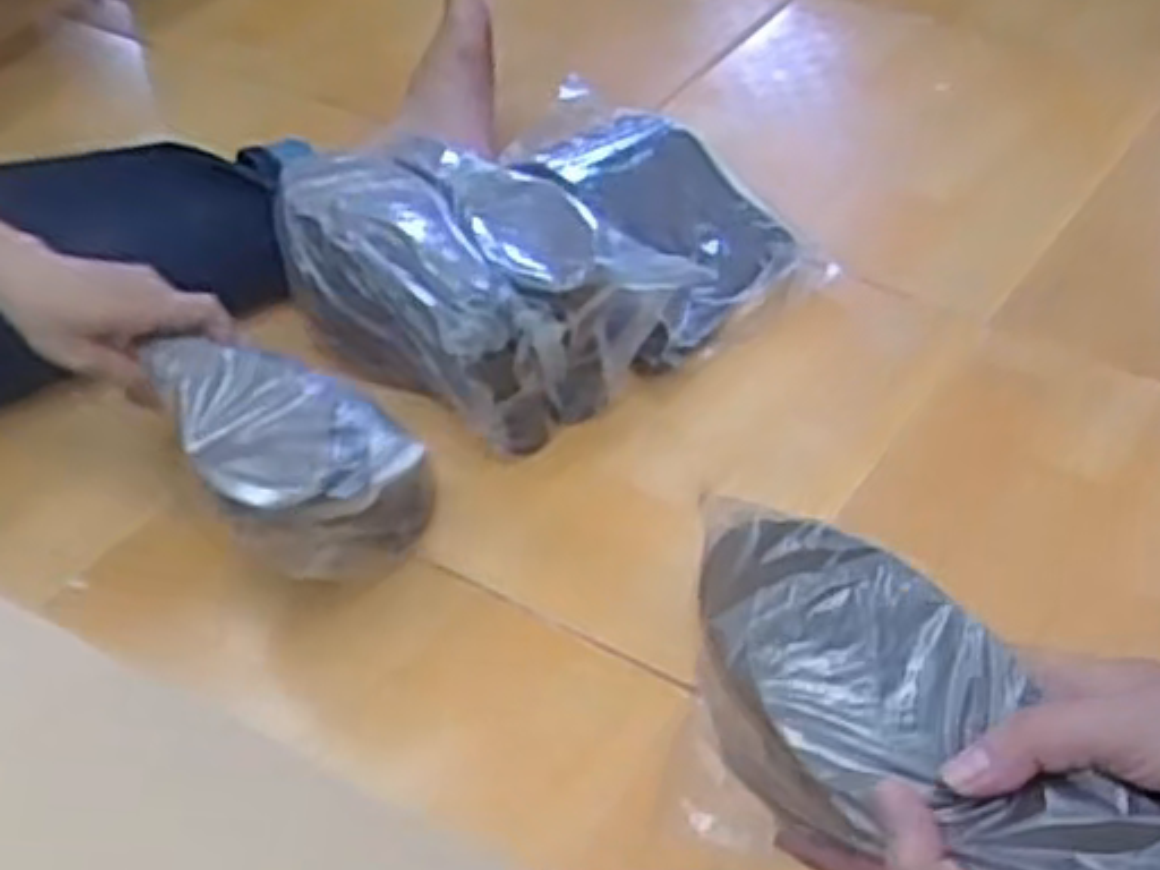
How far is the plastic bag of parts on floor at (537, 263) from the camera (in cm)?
106.3
